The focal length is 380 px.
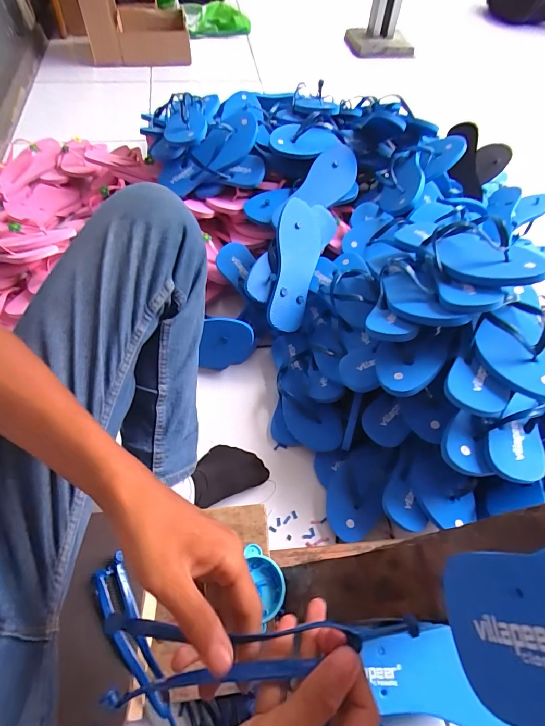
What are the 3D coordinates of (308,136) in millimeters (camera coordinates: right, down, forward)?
(70, -446, 741)

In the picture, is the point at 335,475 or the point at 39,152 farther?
the point at 39,152

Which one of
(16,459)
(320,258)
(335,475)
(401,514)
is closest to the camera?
(16,459)

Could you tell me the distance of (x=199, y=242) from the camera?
41.6 cm

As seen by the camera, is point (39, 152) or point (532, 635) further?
point (39, 152)

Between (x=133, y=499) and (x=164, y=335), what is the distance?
0.685ft

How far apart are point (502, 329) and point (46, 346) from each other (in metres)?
0.512

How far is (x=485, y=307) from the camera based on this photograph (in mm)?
461

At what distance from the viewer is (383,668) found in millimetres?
392

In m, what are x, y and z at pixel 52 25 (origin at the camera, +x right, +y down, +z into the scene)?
(-0.812, -1.244, 1.389)

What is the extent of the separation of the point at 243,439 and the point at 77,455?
0.421 m

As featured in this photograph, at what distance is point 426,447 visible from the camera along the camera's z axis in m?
0.574

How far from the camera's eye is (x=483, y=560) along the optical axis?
19.5cm

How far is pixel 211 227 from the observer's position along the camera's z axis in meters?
0.836

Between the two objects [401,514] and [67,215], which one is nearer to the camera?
[401,514]

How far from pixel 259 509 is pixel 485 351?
14.12 inches

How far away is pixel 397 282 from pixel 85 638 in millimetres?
603

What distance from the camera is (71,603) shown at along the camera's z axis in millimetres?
417

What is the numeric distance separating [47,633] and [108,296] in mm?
303

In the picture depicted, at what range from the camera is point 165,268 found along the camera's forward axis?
1.256ft

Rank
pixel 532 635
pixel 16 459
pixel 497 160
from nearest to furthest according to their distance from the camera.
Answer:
pixel 532 635
pixel 16 459
pixel 497 160

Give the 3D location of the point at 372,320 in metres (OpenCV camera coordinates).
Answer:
(0.142, -0.061, 0.537)

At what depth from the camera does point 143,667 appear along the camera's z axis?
40.6 centimetres
